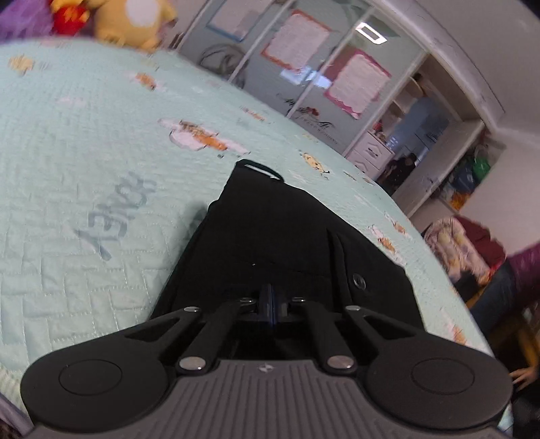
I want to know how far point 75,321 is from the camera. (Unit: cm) 9.7 cm
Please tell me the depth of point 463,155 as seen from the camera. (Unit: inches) 88.1 in
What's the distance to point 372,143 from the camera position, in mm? 2313 mm
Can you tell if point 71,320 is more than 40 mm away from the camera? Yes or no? yes
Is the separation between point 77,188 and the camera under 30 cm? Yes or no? yes
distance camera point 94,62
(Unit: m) 0.415 m
